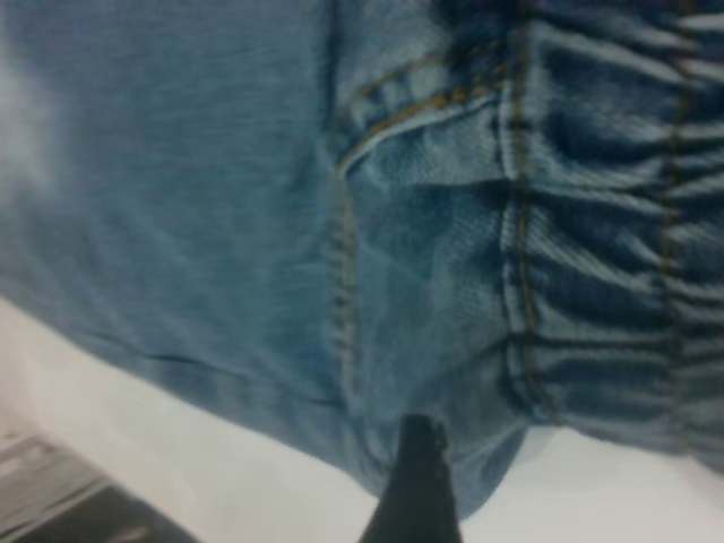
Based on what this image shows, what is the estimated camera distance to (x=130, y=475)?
36.9cm

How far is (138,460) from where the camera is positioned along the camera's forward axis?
1.172 ft

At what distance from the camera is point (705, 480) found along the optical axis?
154 millimetres

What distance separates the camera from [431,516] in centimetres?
9.0

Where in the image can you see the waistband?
(600, 283)

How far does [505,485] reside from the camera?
195mm
